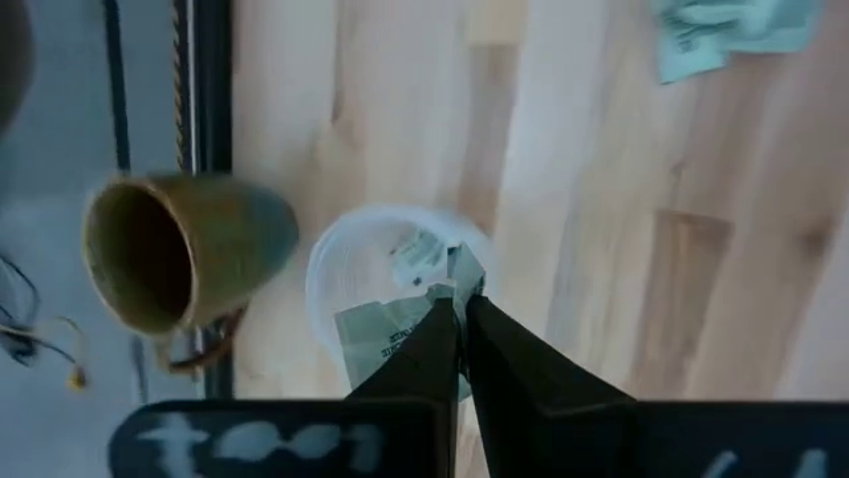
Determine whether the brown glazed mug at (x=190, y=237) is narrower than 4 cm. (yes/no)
No.
